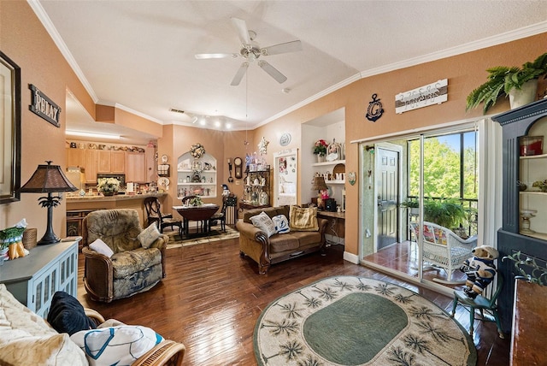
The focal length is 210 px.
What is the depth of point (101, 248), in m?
2.35
